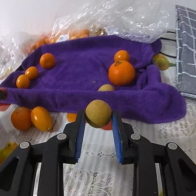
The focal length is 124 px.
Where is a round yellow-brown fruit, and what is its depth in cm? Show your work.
Location: (98, 113)
Opposite edges: (86, 106), (110, 119)
Apparent size = √((110 − 86)² + (119 − 106)²) = 27 px
Real size ≈ 2.5 cm
Distance from the camera = focal length × real size / apparent size = 124 × 2.5 / 27 = 11.5 cm
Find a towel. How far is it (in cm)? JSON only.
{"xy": [84, 76], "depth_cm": 24.7}
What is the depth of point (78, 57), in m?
0.317
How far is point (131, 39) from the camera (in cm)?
26.7
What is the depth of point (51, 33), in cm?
44.6
